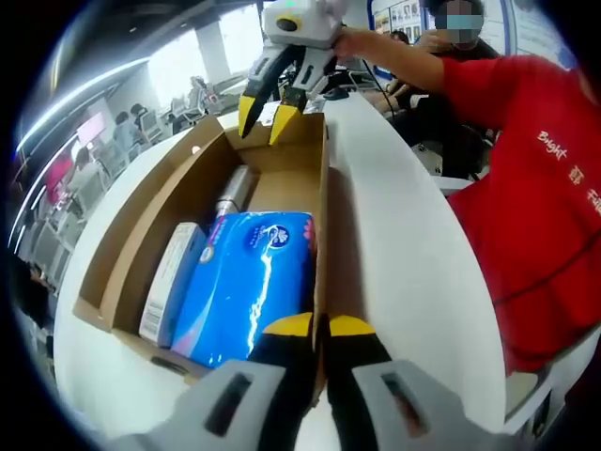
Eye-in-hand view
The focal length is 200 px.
Camera distance of the narrow white carton at (169, 279)? Measure in mm.

131 mm

Which object has the greater depth, the table at (393, 243) or the silver cylinder at (235, 192)?

the silver cylinder

What's the front-to-back distance from the soft blue tissue pack at (249, 282) to the spot at (364, 178), relative to the camera? Measure in mm.

153 mm

